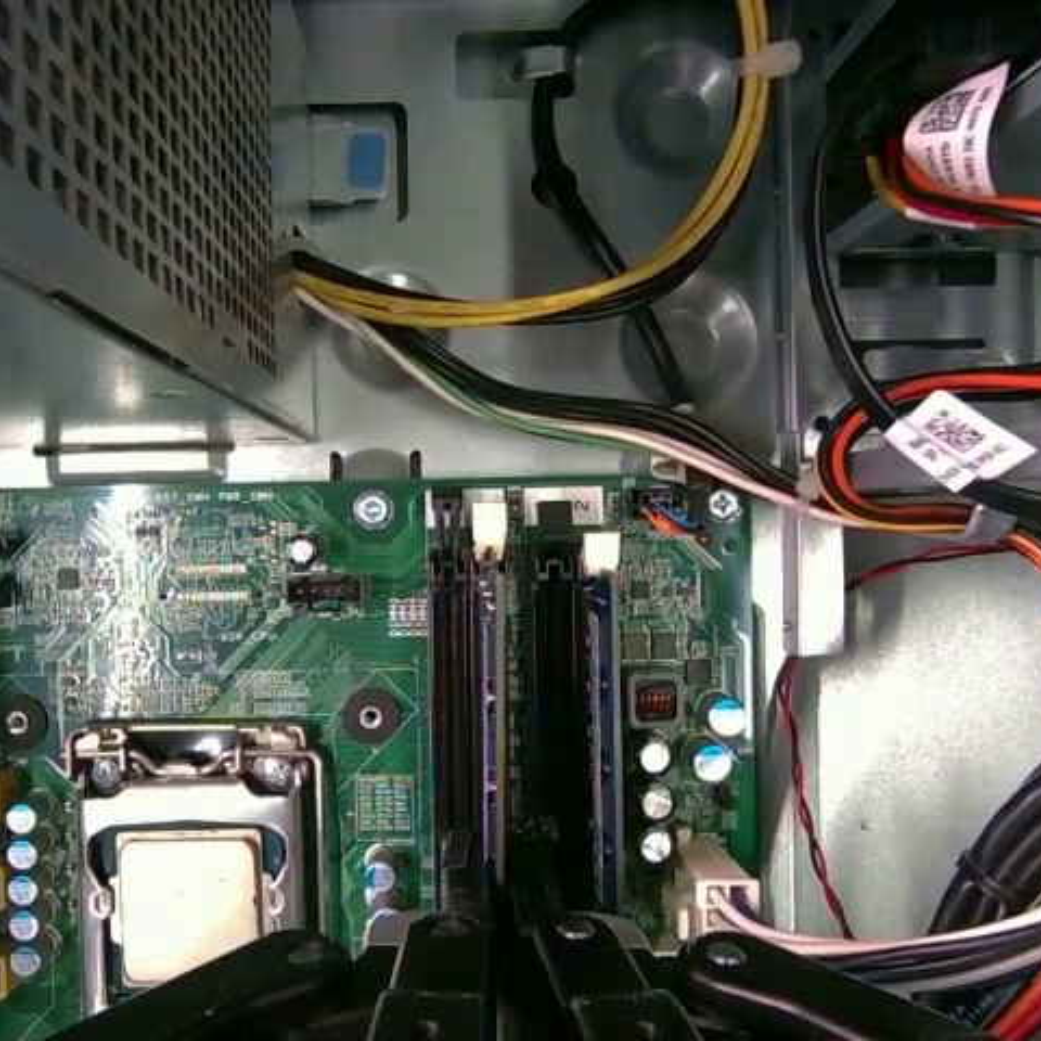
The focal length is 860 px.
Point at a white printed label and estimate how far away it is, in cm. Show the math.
Position in the image: (948, 439)
Endpoints: (913, 409), (998, 473)
Apparent span = √((998 - 913)² + (473 - 409)²) = 106 px
Physical span ≈ 1.3 cm
Depth = focal length · physical span / apparent span = 860 · 1.3 / 106 = 10.5 cm
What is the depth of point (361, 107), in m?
0.19
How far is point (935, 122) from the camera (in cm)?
12.2
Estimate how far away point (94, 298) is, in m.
0.07
